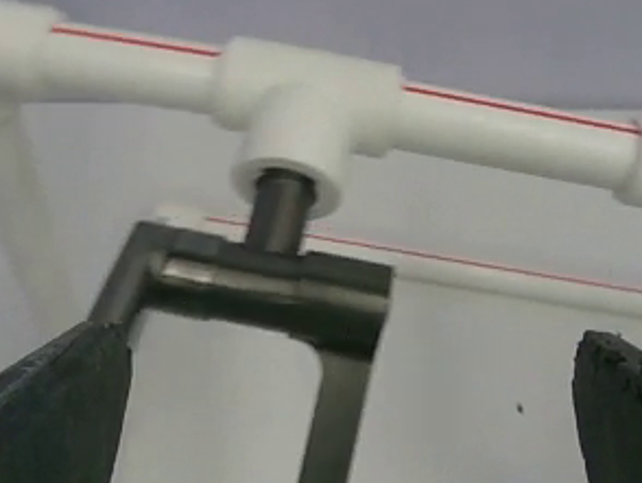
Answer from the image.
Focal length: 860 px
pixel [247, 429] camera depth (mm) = 635
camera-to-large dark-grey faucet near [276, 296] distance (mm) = 255
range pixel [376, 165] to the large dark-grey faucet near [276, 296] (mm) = 538
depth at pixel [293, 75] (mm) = 288
